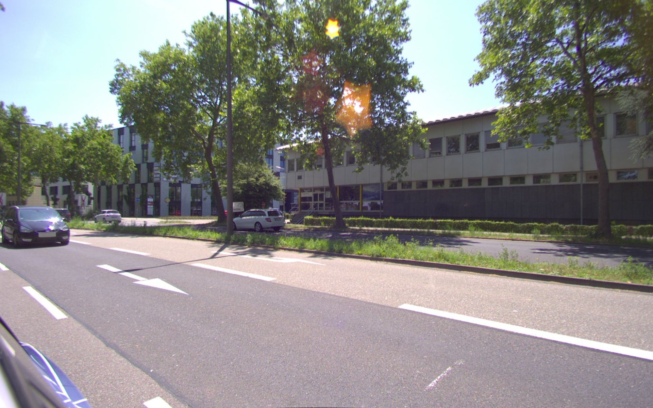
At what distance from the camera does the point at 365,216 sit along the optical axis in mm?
33859

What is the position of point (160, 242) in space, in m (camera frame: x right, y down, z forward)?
(-7.58, 1.81, 16.00)

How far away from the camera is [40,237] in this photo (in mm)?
14492

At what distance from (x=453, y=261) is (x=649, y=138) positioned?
1692 cm

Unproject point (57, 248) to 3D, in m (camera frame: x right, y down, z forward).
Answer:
(-10.87, 1.80, 13.96)

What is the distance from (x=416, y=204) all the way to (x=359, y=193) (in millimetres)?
9231

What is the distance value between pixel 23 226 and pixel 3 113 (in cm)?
4163

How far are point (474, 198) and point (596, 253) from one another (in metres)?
16.5

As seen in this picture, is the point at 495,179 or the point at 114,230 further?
the point at 495,179

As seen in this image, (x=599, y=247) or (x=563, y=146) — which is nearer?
(x=599, y=247)

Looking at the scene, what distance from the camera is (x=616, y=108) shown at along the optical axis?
20810 millimetres

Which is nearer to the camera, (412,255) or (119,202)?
(412,255)

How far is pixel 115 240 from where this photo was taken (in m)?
17.2

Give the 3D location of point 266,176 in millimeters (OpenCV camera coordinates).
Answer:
(-7165, -3284, 44247)

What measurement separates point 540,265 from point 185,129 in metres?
25.6

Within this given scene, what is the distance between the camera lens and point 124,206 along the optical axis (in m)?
68.5

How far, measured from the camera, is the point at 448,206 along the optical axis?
2816cm

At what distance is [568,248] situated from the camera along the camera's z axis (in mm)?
12201

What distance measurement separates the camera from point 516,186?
24.8m

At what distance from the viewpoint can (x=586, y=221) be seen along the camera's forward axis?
22087 mm

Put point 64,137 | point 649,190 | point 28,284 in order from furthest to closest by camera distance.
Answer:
point 64,137
point 649,190
point 28,284

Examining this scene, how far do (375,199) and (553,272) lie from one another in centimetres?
2632

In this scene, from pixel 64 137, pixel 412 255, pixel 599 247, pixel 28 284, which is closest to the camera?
pixel 28 284
